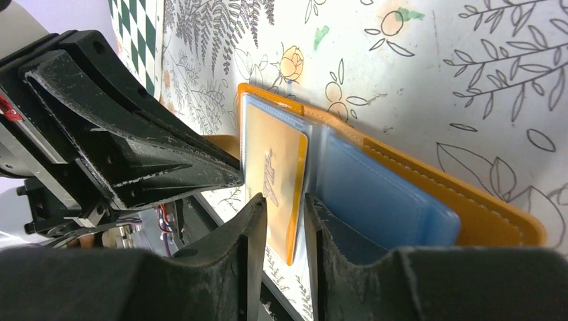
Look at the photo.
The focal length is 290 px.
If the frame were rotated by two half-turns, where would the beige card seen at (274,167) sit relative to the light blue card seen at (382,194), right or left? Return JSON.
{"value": "left"}
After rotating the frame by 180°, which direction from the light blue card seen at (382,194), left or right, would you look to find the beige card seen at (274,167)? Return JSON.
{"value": "right"}
